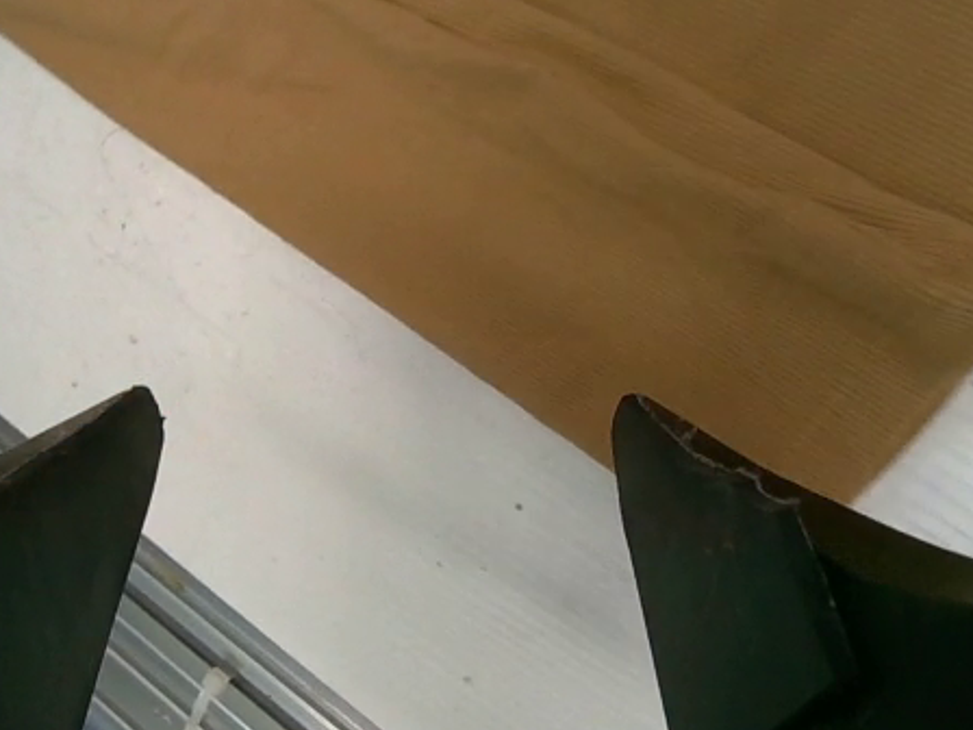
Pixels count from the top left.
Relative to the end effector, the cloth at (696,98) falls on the right.
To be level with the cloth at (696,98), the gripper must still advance 7.7 centimetres.
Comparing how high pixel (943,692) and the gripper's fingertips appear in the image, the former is lower.
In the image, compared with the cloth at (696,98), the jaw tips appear lower.
